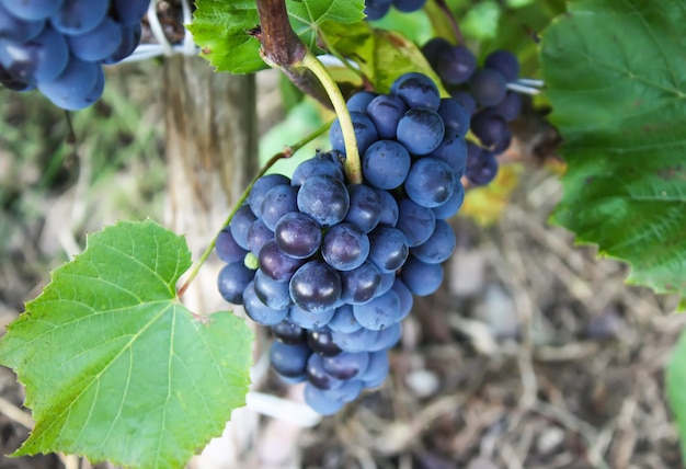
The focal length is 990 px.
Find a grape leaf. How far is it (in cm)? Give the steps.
Position in the image: (378, 53)
Opposite edges: (322, 27), (448, 94)
Span in pixels = sqrt((448 - 322)^2 + (94 - 27)^2) = 143 px
Real span: about 5.2 cm
Distance from the camera = focal length * real span / span in pixels = 990 * 5.2 / 143 = 36.0 cm
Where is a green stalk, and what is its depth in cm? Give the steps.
Position in the image: (244, 198)
Opposite edges: (176, 295), (330, 122)
Span in pixels = sqrt((330 - 176)^2 + (295 - 122)^2) = 232 px
Real span: about 7.7 cm
Distance from the camera = focal length * real span / span in pixels = 990 * 7.7 / 232 = 32.9 cm
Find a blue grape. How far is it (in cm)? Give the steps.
Position in the image: (75, 86)
Opposite edges: (47, 98), (102, 72)
Span in pixels = sqrt((102 - 47)^2 + (98 - 72)^2) = 61 px
Real span: about 1.7 cm
Distance from the camera = focal length * real span / span in pixels = 990 * 1.7 / 61 = 27.6 cm
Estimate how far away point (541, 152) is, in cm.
44.5
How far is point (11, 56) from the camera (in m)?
0.26
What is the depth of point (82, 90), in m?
0.28
